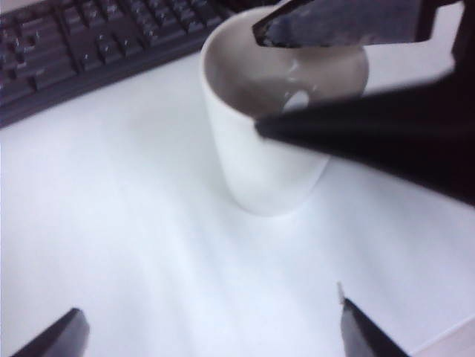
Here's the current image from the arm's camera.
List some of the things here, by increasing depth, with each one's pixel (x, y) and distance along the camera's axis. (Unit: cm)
1. white mug: [243, 81], 21.6 cm
2. black keyboard: [53, 52], 31.2 cm

